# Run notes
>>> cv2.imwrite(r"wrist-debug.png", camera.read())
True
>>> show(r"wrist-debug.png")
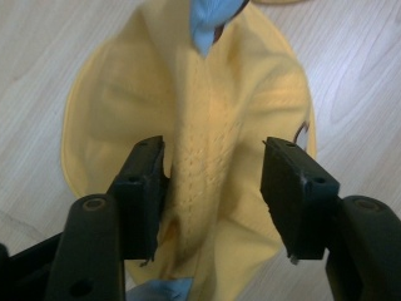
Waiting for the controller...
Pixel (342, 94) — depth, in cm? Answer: Roughly 21.1 cm
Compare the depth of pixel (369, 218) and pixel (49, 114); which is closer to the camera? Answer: Pixel (369, 218)
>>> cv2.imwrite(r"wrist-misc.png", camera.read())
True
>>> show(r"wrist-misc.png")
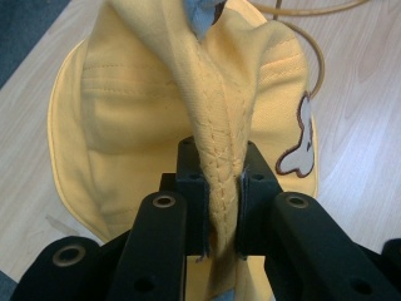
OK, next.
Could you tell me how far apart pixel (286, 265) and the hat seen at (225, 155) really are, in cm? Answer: Roughly 3.4 cm
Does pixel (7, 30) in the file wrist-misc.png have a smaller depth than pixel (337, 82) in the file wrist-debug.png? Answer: No
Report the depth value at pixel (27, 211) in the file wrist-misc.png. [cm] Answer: Roughly 34.6 cm
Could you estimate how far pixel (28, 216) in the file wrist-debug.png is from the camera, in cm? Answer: Roughly 21.3 cm
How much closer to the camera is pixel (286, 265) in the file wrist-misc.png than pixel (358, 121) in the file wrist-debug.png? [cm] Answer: 14.6 cm
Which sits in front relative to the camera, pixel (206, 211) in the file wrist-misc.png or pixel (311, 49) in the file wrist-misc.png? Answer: Pixel (206, 211) in the file wrist-misc.png
